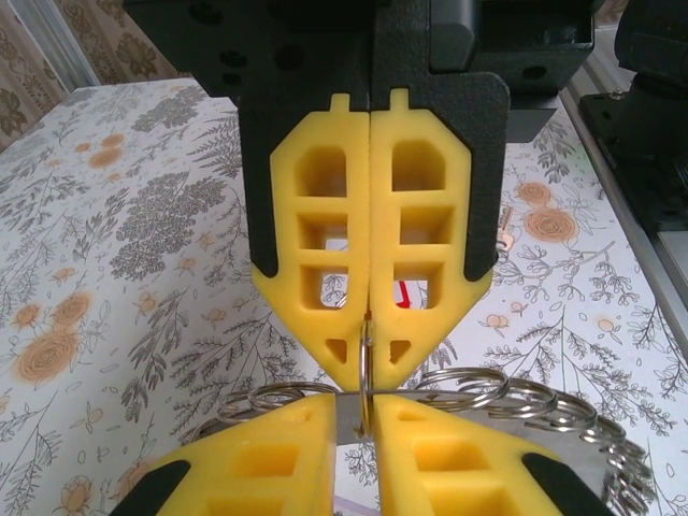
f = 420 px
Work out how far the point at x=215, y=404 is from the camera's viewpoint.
Roughly 26.8 centimetres
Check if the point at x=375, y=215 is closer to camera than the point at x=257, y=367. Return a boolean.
True
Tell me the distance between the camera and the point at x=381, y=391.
Roughly 9.0 centimetres
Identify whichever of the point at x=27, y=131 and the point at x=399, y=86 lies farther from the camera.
The point at x=27, y=131
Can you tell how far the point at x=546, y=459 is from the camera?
Roughly 6.2 centimetres
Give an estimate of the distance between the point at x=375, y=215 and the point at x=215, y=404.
Roughly 22.7 centimetres
